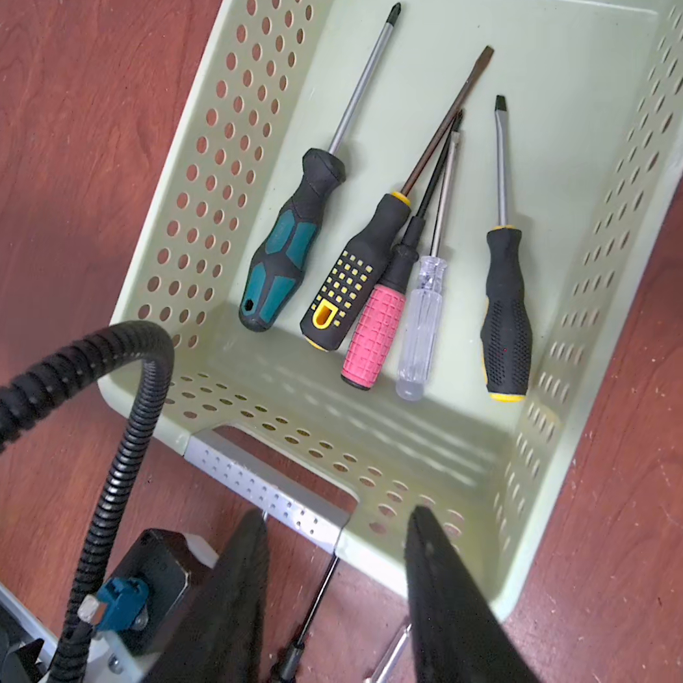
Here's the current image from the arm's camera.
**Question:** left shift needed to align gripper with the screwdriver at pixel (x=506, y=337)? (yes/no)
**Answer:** No.

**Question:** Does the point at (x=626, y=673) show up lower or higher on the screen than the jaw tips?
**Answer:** Lower.

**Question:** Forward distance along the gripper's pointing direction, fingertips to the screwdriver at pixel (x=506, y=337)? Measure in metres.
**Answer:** 0.122m.

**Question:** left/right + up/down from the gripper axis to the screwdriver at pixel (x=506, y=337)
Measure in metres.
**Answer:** Right: 0.079m and down: 0.029m.

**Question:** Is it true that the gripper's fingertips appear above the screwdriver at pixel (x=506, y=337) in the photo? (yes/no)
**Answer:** No.

